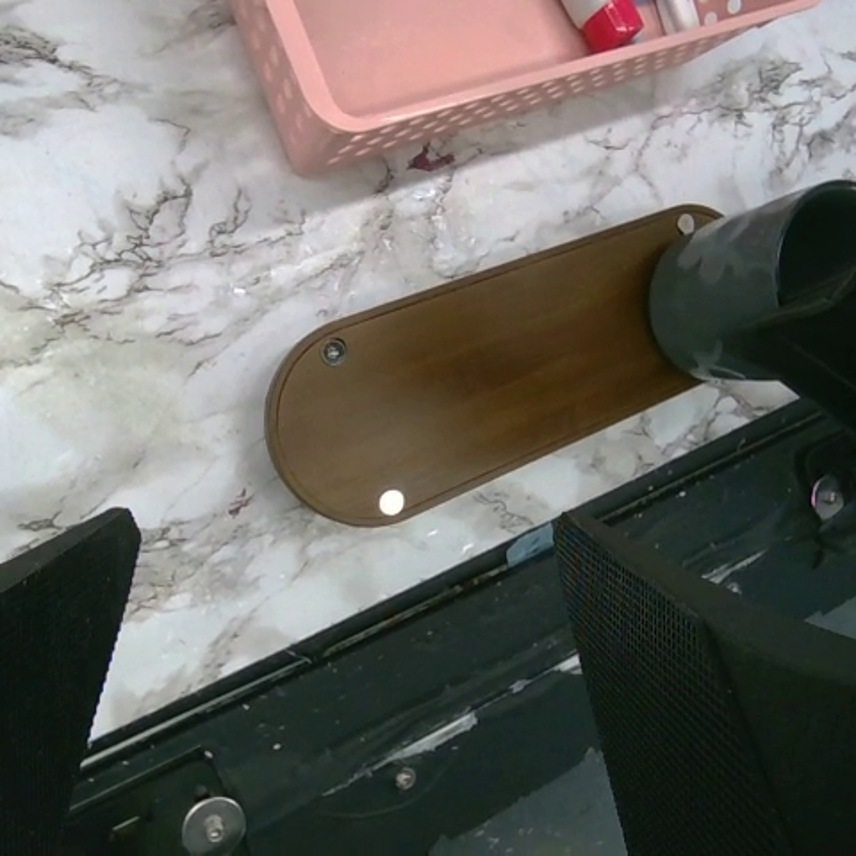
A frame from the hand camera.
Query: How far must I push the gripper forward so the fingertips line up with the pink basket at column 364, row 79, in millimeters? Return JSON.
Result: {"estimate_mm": 284}
